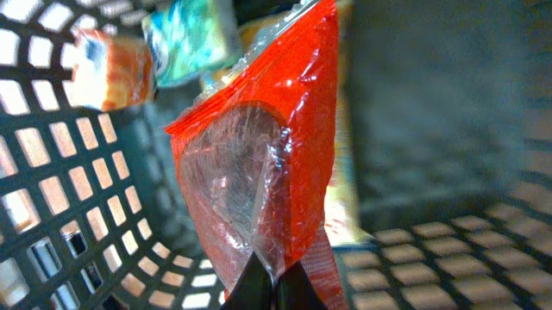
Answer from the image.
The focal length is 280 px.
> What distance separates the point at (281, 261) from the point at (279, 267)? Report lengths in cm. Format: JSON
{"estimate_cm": 0.2}
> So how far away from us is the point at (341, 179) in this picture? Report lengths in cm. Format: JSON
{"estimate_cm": 27.2}
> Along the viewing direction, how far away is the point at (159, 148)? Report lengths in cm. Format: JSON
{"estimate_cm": 27.7}
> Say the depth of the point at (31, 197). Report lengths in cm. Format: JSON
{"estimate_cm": 18.0}
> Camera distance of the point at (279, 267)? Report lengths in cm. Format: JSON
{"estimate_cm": 7.7}
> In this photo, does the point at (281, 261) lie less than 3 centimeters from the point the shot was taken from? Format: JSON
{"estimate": false}
